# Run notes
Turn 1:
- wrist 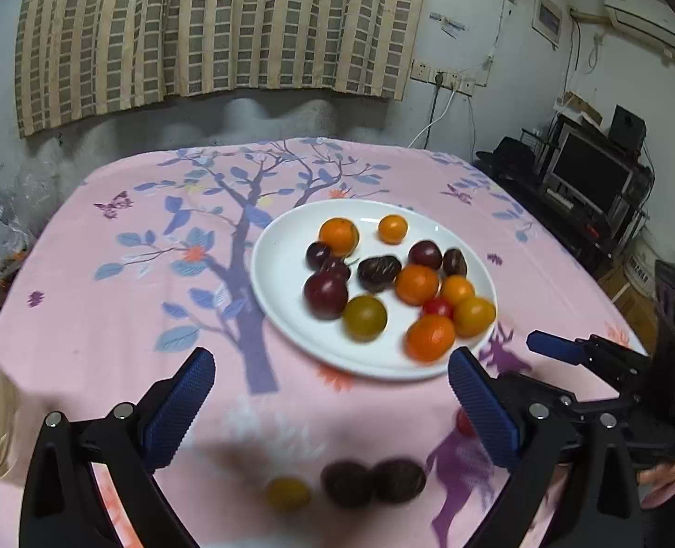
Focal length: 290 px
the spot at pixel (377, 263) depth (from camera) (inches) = 11.0
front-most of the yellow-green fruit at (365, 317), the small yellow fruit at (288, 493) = small yellow fruit
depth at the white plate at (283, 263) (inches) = 11.7
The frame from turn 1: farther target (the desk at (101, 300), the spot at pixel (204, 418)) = desk at (101, 300)
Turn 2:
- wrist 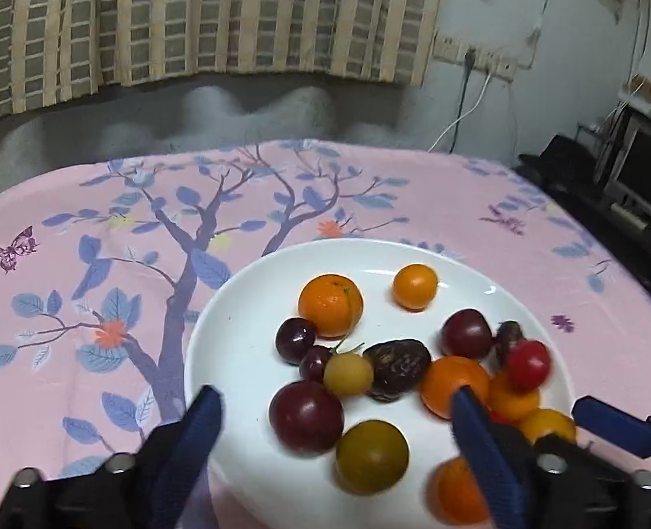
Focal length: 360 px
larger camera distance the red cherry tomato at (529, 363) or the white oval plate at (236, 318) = white oval plate
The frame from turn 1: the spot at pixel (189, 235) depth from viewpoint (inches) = 12.2
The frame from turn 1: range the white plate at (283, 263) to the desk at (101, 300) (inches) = 8.0
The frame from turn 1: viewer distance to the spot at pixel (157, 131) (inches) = 29.7
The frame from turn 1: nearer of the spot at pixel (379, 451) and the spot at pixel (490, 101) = spot at pixel (379, 451)
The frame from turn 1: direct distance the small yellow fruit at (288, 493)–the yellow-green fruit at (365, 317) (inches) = 5.6
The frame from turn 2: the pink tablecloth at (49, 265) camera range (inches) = 10.6
